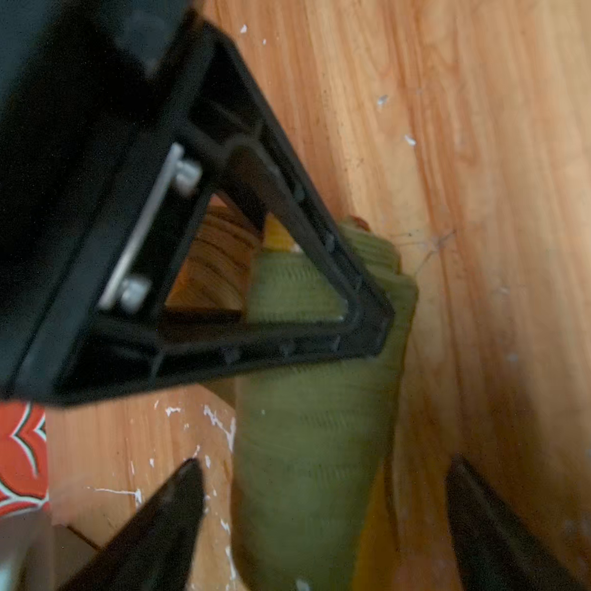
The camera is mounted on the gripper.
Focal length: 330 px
**Is moving up or moving down in the wrist cam view what aims the gripper at the green sock near (311,461)?
Options: up | down**
up

